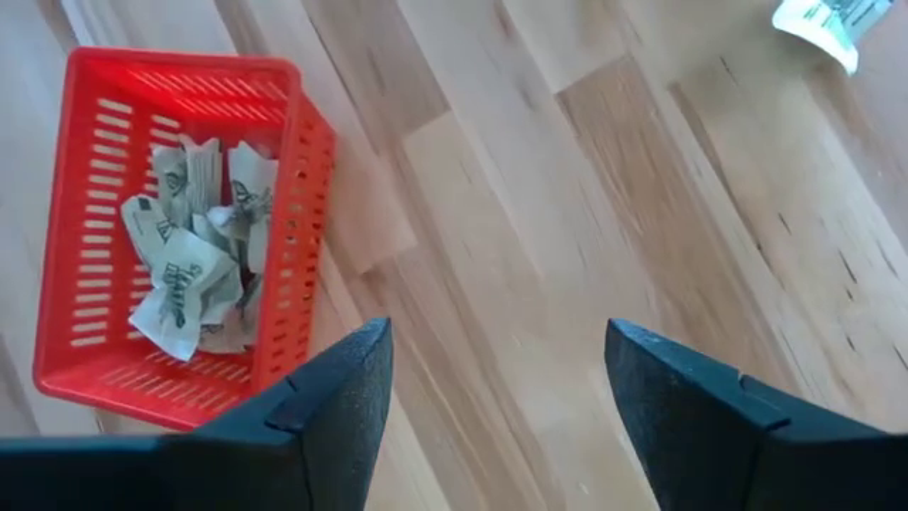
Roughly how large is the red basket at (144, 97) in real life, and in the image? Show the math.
Physical span ≈ 15.3 cm
Opposite edges: (164, 424), (206, 56)
Span in pixels = √((206 - 164)² + (424 - 56)²) = 370 px
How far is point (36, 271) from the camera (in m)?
0.280
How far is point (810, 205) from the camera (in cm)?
19.0
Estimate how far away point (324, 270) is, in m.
0.239
